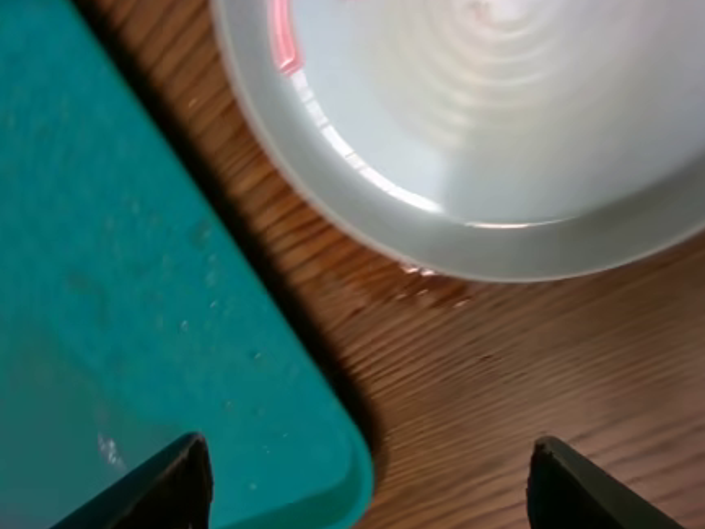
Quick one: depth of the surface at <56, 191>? 0.26 m
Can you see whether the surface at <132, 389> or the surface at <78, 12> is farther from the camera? the surface at <132, 389>
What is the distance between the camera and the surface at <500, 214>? 0.19 m
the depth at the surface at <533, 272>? 0.18 m
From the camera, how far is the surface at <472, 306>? 0.21 m
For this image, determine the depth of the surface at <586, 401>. 0.21 m
